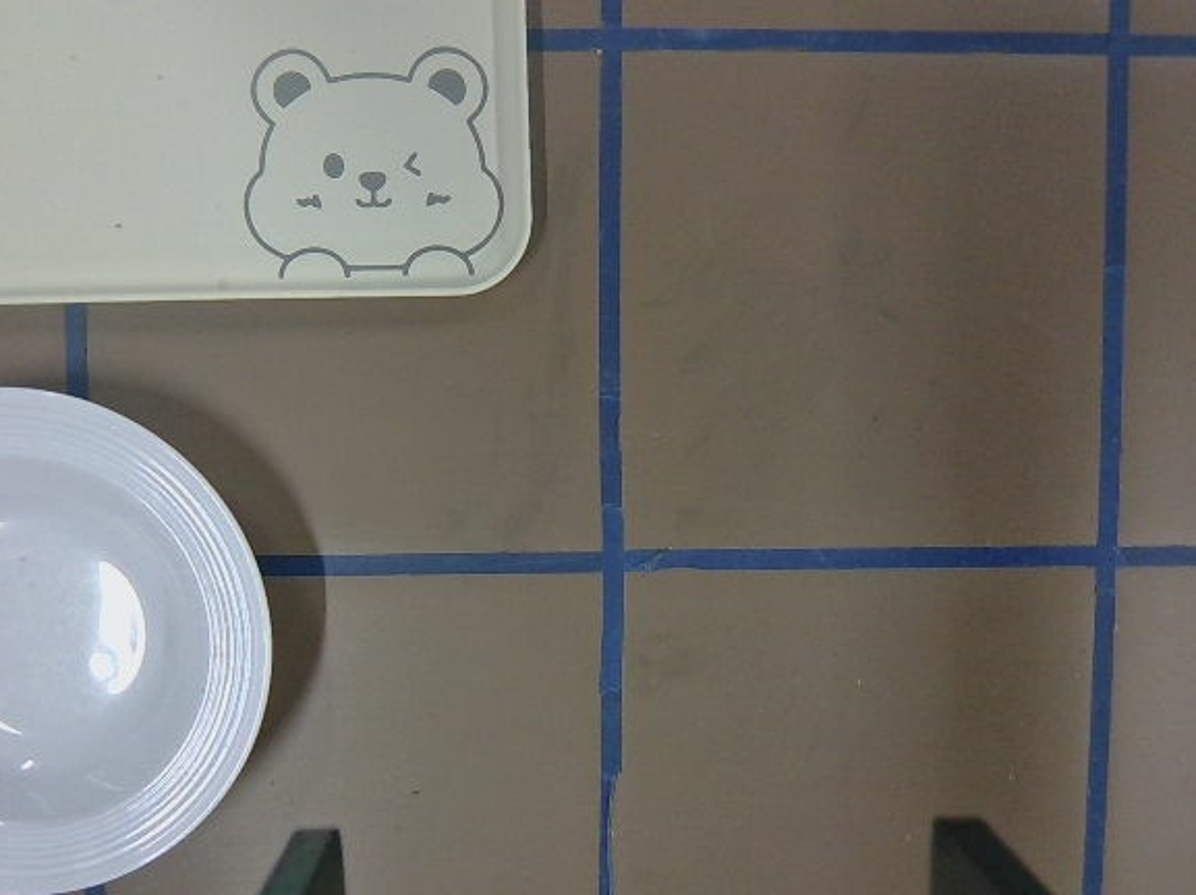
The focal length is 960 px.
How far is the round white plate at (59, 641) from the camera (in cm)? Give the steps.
Actual span ≈ 22.2 cm
Edge pixels: (82, 400), (82, 889)
Span in pixels = 889 - 400 = 489 px
Depth = focal length * actual span / span in pixels = 960 * 22.2 / 489 = 43.6 cm
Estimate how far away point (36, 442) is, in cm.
41.8
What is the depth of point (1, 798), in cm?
44.1
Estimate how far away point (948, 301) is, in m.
0.46
